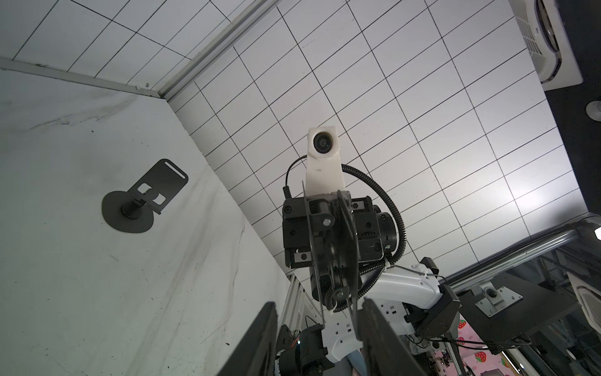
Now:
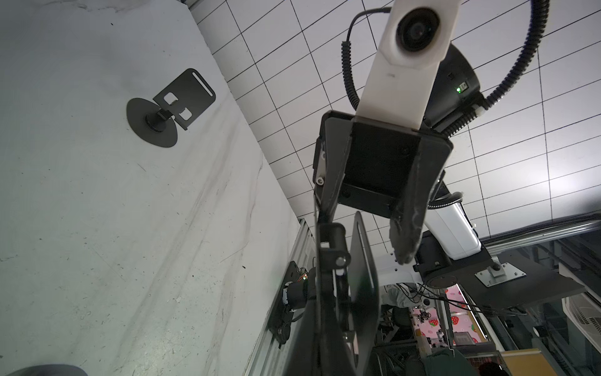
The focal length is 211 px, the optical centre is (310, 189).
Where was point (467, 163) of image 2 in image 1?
[437, 195]
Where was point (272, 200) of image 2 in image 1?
[257, 261]
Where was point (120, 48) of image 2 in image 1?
[100, 150]
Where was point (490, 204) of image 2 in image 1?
[469, 230]
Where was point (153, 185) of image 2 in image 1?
[126, 274]
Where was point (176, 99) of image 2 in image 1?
[149, 187]
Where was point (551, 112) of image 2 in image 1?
[495, 141]
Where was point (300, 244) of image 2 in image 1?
[291, 303]
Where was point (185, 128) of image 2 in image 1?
[159, 212]
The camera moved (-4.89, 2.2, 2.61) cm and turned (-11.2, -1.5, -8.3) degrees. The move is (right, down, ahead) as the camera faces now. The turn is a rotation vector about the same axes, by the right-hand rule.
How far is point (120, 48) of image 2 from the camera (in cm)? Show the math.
Match in image 1: (100, 150)
Lens distortion: small, but non-square pixels can throw off triangulation
Depth by eye ≈ 36.4 cm
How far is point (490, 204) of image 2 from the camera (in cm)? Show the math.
Match in image 1: (469, 230)
Lens distortion: small
With the camera's turn undone = (469, 230) rotated by (11.2, 1.5, 8.3) degrees = (468, 211)
Shift in x = 468 − 490 = -22 px
Pixels from centre = 468 − 310 = 158 px
Depth = (focal length × move right − pixels from centre × move ahead) ÷ shift = (211 × (-4.89) − 158 × 2.61) ÷ (-22) = (-1031.79 − 412.38) ÷ (-22) = -1444.17 ÷ (-22) = 65.6 cm
